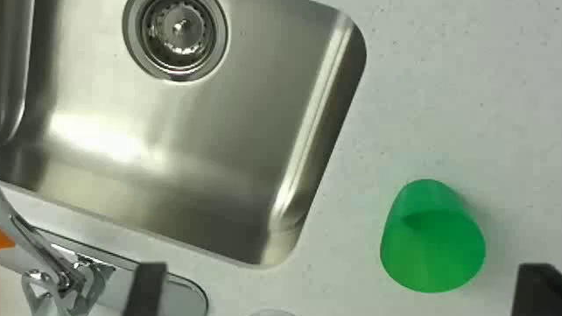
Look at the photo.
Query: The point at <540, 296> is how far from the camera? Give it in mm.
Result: 150mm.
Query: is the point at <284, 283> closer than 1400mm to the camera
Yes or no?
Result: Yes.
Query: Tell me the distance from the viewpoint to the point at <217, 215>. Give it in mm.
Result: 705mm.
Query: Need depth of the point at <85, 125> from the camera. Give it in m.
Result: 0.730m.
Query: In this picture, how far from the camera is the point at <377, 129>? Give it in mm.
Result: 553mm.
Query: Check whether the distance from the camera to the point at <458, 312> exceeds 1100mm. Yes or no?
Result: No.
